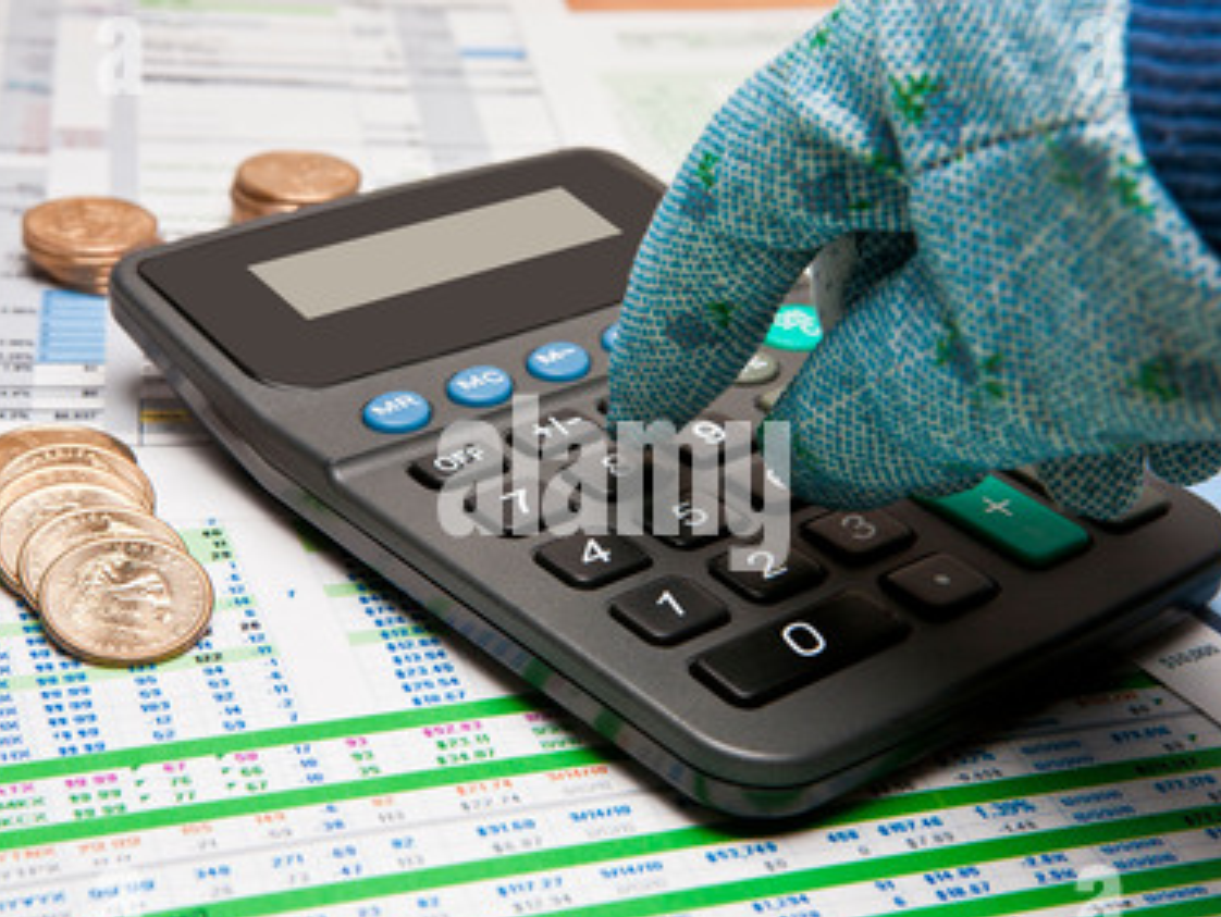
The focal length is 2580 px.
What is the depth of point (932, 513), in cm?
39.8
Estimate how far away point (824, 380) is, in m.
0.36
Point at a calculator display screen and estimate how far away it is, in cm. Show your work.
Location: (409, 269)
Edge pixels: (181, 314), (657, 203)
Size in pixels = √((657 − 181)² + (314 − 203)²) = 489 px
True size ≈ 8.5 cm
Distance = focal length × true size / size in pixels = 2580 × 8.5 / 489 = 44.8 cm
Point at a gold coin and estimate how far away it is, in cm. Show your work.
Location: (125, 602)
Edge pixels: (37, 602), (213, 598)
Size in pixels = √((213 − 37)² + (602 − 598)²) = 176 px
True size ≈ 2.7 cm
Distance = focal length × true size / size in pixels = 2580 × 2.7 / 176 = 39.6 cm
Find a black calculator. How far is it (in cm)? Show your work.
Location: (543, 523)
Edge pixels: (132, 259), (1052, 690)
Size in pixels = √((1052 − 132)² + (690 − 259)²) = 1016 px
True size ≈ 15.5 cm
Distance = focal length × true size / size in pixels = 2580 × 15.5 / 1016 = 39.4 cm
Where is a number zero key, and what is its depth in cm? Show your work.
Location: (798, 651)
Edge pixels: (706, 683), (896, 618)
Size in pixels = √((896 − 706)² + (683 − 618)²) = 201 px
True size ≈ 2.8 cm
Distance = focal length × true size / size in pixels = 2580 × 2.8 / 201 = 35.9 cm
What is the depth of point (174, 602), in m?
0.39
